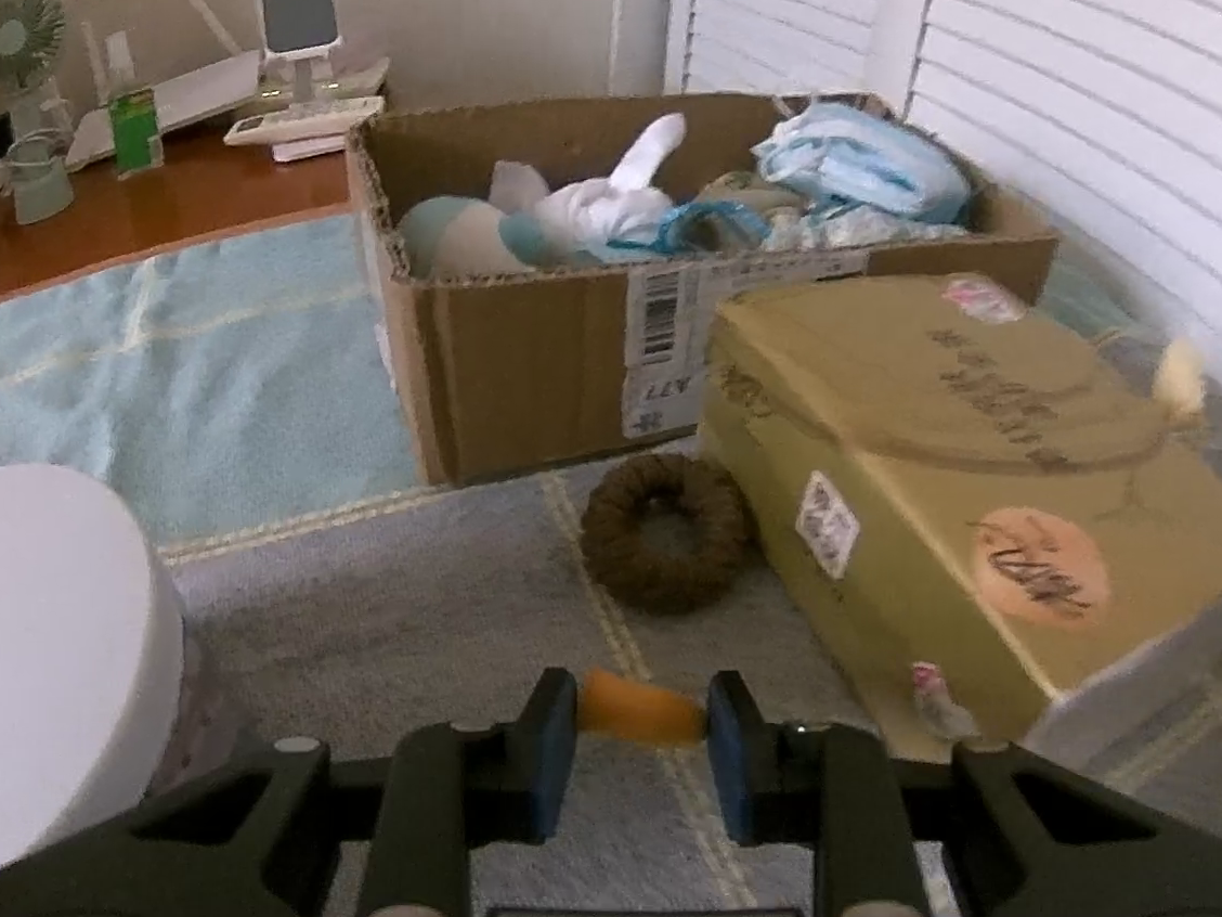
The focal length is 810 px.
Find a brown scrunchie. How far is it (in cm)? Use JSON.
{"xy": [638, 573], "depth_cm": 19.8}
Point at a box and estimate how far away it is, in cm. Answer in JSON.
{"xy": [969, 500], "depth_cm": 15.2}
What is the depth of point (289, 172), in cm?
54.8
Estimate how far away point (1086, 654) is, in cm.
12.7
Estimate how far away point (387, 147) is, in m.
0.273
